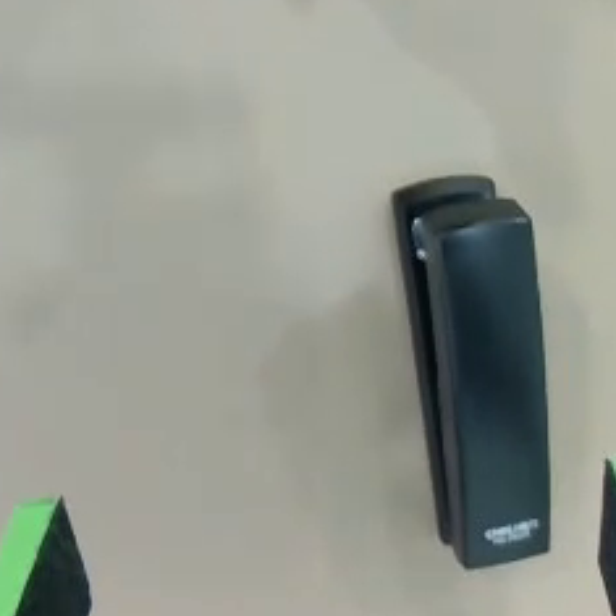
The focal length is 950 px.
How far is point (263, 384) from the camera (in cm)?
30.3
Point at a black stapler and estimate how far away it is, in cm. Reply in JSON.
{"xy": [462, 239], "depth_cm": 24.5}
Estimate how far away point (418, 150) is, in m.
0.298
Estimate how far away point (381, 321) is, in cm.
30.2
